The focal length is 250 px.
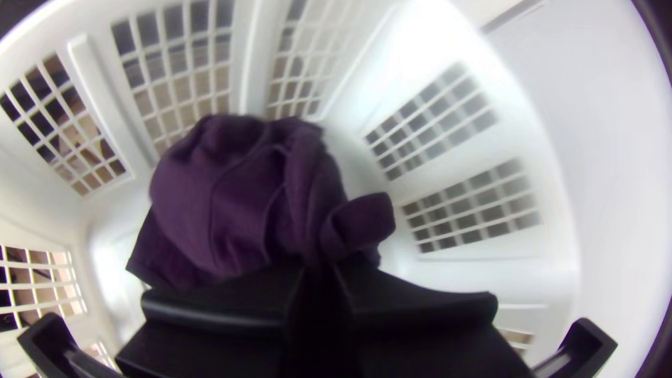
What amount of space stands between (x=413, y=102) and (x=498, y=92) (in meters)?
0.11

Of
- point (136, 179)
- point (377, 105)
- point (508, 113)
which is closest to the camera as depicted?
point (508, 113)

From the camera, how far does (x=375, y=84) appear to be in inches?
11.72

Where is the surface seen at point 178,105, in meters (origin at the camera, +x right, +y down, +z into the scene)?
(-0.155, -0.085, 0.199)

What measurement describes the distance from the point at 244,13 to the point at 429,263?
382 millimetres

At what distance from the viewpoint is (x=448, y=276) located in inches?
12.50

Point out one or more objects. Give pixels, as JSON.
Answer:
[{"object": "purple garment", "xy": [242, 204]}]

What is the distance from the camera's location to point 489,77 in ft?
0.65

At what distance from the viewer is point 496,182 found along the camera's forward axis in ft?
0.77

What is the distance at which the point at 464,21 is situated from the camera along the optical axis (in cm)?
18.8

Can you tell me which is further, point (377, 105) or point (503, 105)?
point (377, 105)

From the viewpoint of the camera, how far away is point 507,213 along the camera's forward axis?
0.23 metres

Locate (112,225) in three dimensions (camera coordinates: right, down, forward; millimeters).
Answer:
(-289, 47, 218)

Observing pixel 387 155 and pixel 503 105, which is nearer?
pixel 503 105

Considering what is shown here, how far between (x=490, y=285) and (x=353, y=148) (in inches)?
11.26

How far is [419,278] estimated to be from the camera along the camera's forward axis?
36.1cm

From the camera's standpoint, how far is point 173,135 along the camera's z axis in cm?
22.6

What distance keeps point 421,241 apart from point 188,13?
1.256 ft
